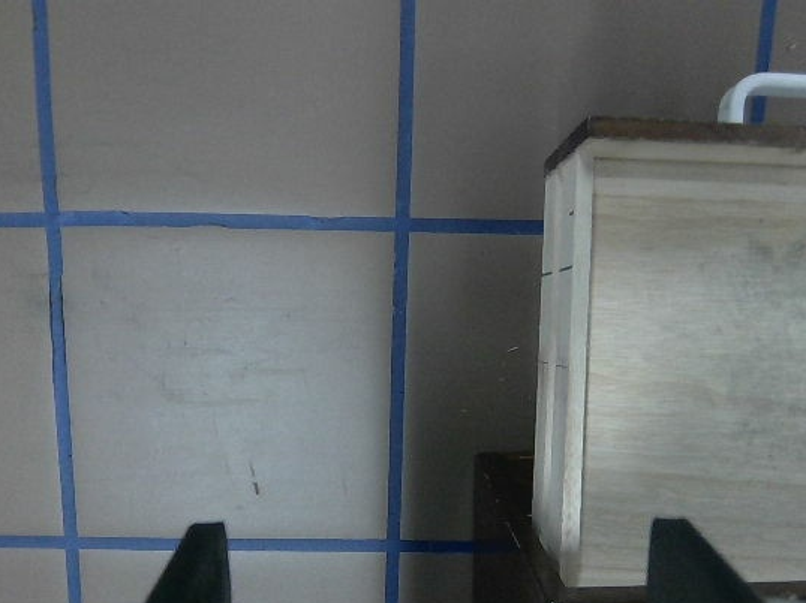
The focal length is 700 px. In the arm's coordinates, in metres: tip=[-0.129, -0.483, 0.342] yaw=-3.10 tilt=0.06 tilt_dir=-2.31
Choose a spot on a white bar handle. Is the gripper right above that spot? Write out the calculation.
White bar handle: pixel (763, 83)
Going straight down, the gripper lands at: (396, 331)
Error right in the picture ≈ 0.179 m
Error up in the picture ≈ 0.139 m
Picture right, in the arm's axes = (cos(yaw), sin(yaw)) = (cos(-3.10), sin(-3.10)) = (-0.999, -0.042)
Picture up, in the arm's axes = (-sin(yaw), cos(yaw)) = (0.042, -0.999)
Move = error right · picture right + error up · picture up = 0.179 · (-0.999, -0.042) + 0.139 · (0.042, -0.999) = (-0.173, -0.146) m
New position = tip + move = (-0.129, -0.483) + (-0.173, -0.146) = (-0.302, -0.629) m
Distance to move = √((-0.173)² + (-0.146)²) = 0.226 m
Lined up (within 0.02 m)? 0.226 ≥ 0.02, so no
